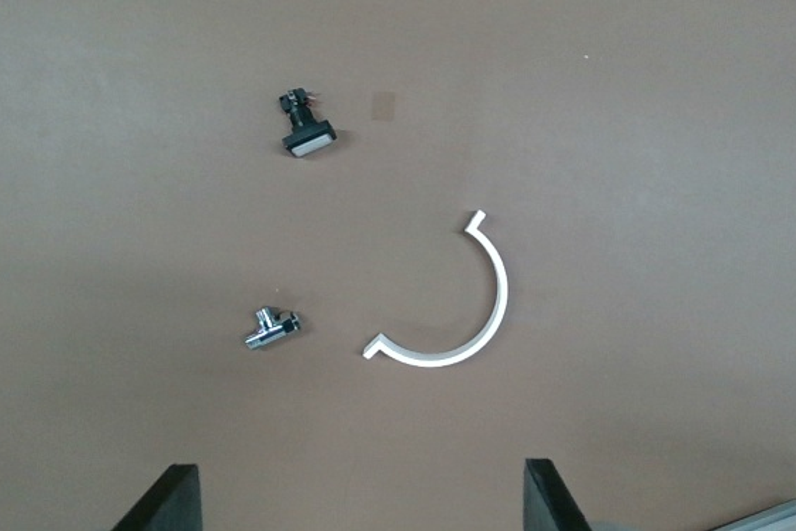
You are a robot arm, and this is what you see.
<question>Is the pointing axis of your fingers within 4 cm of the white curved strip at (381, 344)?</question>
<answer>No</answer>
<question>Along the direction of approach, how far does the white curved strip at (381, 344) lie ahead of the tips? Answer in cm. Roughly is fine. Reply in plain English.</question>
<answer>Ignoring sideways offset, the white curved strip at (381, 344) is ahead of the fingertips along the tool axis by 41 cm.</answer>
